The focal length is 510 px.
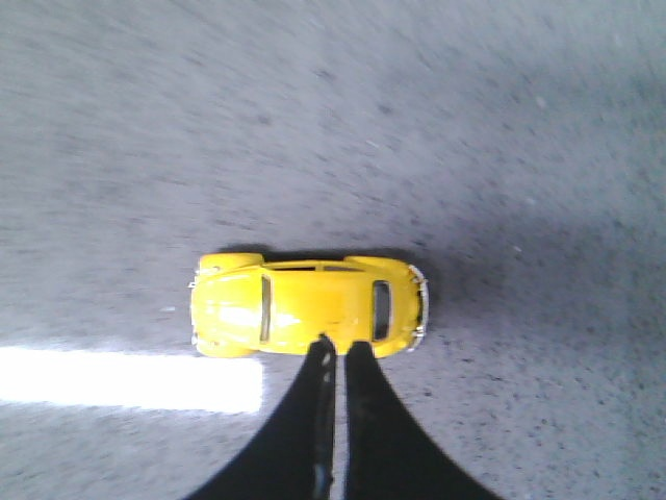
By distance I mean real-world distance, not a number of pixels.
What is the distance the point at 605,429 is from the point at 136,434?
0.23 metres

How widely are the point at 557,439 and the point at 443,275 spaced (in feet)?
0.31

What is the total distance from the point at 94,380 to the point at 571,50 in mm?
285

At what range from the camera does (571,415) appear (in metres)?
0.25

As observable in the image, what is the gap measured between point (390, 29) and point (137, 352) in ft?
0.66

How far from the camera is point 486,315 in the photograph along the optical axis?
0.25 m

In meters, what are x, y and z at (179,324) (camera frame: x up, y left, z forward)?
(-0.042, 0.077, 0.249)

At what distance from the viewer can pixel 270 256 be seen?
0.825 feet

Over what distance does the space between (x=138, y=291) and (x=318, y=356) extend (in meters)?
0.17

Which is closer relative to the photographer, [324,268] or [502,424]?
[324,268]

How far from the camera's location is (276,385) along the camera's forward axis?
24.9 cm

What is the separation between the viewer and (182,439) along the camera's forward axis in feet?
0.81

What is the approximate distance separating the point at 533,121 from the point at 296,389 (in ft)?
0.70

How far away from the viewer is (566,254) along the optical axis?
0.25 metres

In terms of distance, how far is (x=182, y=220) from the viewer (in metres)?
0.25

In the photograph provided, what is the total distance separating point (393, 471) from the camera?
0.07 meters

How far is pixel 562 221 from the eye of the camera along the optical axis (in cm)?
25.3

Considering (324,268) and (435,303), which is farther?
(435,303)

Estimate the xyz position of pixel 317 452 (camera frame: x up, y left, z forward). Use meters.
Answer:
(-0.031, 0.003, 0.073)

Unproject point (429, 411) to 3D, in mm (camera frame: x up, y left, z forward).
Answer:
(-84, -45, 249)

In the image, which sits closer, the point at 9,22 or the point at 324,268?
the point at 324,268
